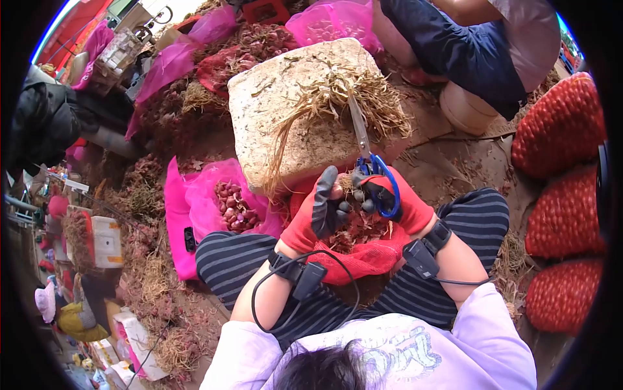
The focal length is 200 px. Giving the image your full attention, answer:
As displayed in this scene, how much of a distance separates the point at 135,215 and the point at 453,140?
177.4 cm

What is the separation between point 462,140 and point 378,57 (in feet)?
1.826

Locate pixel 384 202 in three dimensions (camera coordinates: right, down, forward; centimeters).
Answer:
(12.2, 1.9, 30.9)

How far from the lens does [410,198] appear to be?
0.914ft

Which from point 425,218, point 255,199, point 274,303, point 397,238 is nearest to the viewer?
point 425,218

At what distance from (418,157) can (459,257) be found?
0.577 meters

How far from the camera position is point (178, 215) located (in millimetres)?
784

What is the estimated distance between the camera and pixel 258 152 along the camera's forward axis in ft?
1.624

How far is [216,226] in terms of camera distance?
0.647m

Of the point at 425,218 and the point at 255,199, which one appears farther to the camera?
the point at 255,199

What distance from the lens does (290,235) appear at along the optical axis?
12.58 inches

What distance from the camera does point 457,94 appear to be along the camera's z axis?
2.098 feet

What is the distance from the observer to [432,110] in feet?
2.476

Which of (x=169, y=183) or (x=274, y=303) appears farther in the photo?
(x=169, y=183)

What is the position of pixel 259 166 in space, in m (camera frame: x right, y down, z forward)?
(-0.125, -0.061, 0.489)

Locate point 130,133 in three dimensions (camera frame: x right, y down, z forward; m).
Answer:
(-1.164, -0.376, 0.859)

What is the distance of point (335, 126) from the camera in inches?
18.26

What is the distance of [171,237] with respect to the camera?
2.549ft

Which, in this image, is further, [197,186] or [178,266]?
[178,266]

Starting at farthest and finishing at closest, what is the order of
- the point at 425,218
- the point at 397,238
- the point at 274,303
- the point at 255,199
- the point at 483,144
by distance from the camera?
the point at 483,144 → the point at 255,199 → the point at 397,238 → the point at 274,303 → the point at 425,218

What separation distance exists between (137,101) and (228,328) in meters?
1.358

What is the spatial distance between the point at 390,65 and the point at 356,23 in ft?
0.949

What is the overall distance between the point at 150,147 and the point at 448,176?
177.7 centimetres
